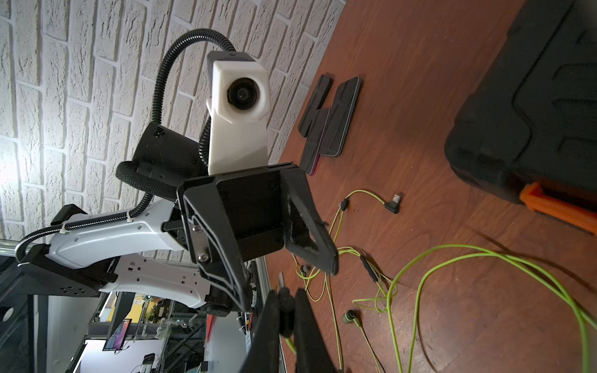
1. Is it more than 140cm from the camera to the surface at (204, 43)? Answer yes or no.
No.
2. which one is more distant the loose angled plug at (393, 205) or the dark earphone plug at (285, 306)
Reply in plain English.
I'd go with the loose angled plug.
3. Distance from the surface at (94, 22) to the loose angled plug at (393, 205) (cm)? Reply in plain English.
It's about 73.6cm.
